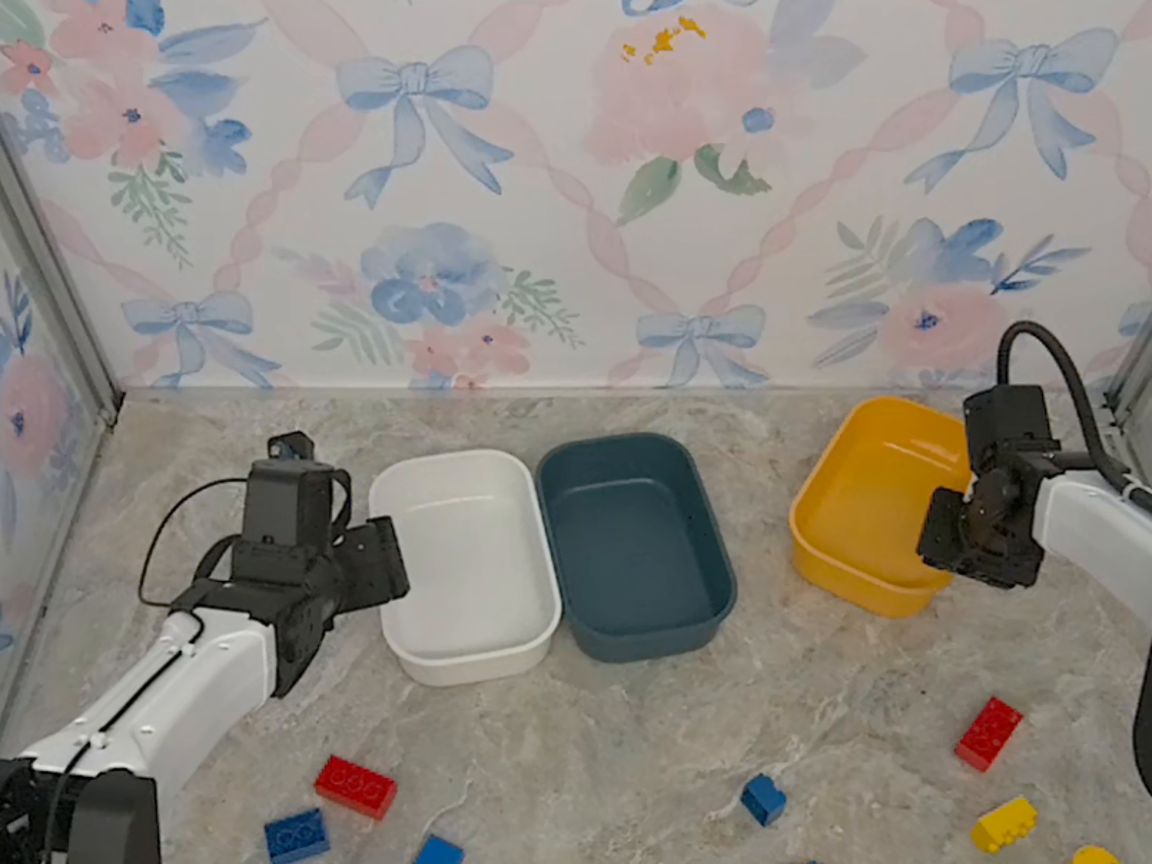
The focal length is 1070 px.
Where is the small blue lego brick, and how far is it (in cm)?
(764, 801), 89.6 cm
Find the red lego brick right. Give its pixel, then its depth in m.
(986, 738), 0.943 m
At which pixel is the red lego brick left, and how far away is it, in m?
(354, 784), 0.911 m
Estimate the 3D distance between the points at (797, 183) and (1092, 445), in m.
0.448
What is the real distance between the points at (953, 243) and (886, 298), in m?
0.089
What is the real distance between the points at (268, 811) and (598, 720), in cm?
30.0
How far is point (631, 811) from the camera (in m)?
0.920
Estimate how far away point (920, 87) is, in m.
0.990
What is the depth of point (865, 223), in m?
1.102
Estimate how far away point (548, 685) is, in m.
0.997
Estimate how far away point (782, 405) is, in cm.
122.6
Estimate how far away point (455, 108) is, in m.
1.003
